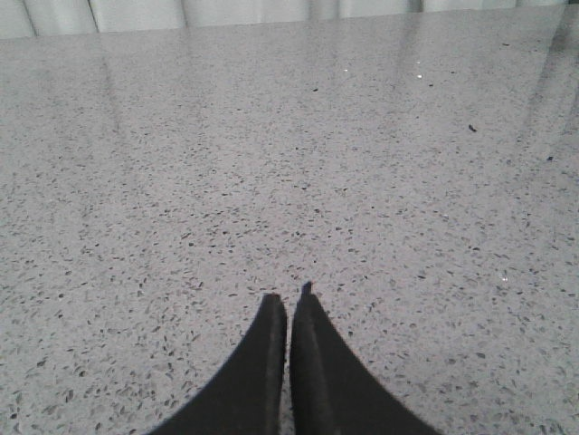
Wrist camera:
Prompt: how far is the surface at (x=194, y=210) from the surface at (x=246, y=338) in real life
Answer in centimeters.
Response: approx. 15.6cm

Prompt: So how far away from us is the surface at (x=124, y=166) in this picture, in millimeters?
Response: approx. 278mm

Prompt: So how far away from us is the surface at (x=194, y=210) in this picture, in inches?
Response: approx. 9.3in

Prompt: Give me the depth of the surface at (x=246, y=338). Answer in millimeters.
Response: approx. 88mm

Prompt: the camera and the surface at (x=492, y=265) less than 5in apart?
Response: no

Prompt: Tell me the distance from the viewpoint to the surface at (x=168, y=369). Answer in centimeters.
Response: approx. 15.9cm

